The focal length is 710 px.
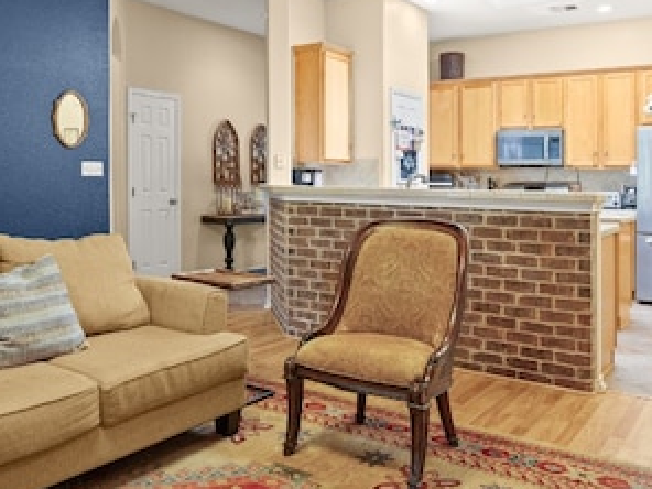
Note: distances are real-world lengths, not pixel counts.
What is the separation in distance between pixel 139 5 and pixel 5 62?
7.57ft

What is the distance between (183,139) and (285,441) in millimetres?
4736

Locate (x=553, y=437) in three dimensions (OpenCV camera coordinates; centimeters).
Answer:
(96, 80, 321)

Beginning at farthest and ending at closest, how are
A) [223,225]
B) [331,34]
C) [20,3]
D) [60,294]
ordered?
[223,225] > [331,34] > [20,3] > [60,294]

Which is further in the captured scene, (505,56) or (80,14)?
(505,56)

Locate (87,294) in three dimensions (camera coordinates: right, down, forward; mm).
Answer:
(-1022, 205, 2984)

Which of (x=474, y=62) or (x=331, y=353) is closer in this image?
(x=331, y=353)

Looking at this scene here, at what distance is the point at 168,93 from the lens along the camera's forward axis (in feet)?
22.5

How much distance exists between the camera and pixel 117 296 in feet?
10.1

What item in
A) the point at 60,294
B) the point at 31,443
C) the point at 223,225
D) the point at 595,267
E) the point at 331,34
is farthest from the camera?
the point at 223,225

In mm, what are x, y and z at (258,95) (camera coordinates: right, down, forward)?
(-796, -1746, 8070)

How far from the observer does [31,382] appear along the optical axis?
235cm

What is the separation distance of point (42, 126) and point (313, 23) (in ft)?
8.63

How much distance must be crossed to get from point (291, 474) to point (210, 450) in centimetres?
38

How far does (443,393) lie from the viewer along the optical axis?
9.47 ft

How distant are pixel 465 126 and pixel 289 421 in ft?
17.8

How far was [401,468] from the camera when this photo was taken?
2820mm

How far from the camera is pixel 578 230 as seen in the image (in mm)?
3805

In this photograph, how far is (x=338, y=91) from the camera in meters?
5.95

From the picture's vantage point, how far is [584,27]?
7.19m

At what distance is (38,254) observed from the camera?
291cm

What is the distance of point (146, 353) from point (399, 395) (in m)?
0.96

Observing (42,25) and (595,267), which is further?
(42,25)
